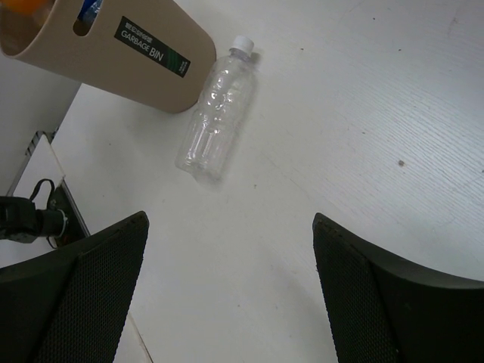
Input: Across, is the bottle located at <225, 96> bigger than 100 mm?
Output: No
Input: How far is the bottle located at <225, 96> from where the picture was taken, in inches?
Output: 17.2 in
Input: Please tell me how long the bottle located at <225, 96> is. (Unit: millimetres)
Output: 227 mm
